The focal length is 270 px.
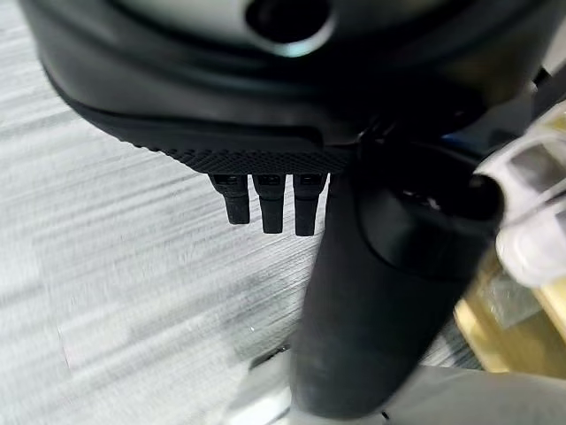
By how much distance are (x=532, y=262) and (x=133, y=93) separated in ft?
1.55

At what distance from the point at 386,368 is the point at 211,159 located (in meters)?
0.07

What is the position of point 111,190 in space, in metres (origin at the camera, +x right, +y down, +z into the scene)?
(-0.408, -0.071, 0.594)

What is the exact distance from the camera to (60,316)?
0.49 m

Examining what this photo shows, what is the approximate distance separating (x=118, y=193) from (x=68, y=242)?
13.5cm

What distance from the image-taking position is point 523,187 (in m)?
0.38

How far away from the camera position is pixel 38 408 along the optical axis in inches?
17.22

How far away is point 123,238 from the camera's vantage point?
0.56 m

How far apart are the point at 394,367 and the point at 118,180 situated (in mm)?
699

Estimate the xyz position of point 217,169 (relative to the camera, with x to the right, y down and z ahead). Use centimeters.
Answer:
(-2.6, -1.8, 8.9)

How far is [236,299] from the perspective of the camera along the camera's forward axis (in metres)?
0.56

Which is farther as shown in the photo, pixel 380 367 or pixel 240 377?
pixel 240 377

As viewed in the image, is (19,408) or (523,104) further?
(19,408)

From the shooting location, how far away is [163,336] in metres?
0.51

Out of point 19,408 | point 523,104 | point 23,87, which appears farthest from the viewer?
point 23,87

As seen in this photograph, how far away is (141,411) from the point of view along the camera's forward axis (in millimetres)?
463

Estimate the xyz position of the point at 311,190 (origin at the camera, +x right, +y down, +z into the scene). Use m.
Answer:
(0.008, -0.016, 0.137)

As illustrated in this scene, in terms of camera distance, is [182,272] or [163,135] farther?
[182,272]

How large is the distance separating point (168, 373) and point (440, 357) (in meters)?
0.56

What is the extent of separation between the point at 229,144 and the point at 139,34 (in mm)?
26

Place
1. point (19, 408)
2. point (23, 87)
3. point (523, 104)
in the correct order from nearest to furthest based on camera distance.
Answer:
1. point (523, 104)
2. point (19, 408)
3. point (23, 87)

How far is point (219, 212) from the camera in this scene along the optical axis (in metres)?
0.62

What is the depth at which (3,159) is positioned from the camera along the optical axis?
578 millimetres
